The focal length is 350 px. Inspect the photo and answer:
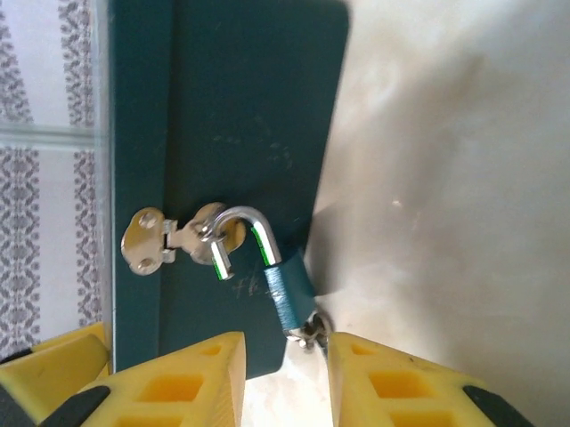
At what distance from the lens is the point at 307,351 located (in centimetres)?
15.2

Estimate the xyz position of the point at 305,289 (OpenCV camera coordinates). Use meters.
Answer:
(0.008, 0.027, 0.132)

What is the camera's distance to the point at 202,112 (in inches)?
4.30

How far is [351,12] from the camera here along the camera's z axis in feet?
0.39

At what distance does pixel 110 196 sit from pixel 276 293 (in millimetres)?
63

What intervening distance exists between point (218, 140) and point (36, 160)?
2.605 feet

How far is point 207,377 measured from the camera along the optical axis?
6.8cm

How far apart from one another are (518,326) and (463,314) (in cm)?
1.3

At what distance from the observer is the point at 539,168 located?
2.81 inches

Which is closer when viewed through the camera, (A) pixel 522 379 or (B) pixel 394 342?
(A) pixel 522 379

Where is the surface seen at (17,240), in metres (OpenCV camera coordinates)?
(-0.521, 0.045, 0.674)

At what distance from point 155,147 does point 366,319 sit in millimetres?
88

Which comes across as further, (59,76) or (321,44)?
(59,76)

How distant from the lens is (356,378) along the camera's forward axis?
66 millimetres

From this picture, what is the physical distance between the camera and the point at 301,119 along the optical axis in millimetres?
125

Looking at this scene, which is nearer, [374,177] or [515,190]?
[515,190]

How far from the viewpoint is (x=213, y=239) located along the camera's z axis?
0.388ft

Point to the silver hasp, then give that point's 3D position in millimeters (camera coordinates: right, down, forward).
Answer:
(147, 240), at (-44, 7, 111)
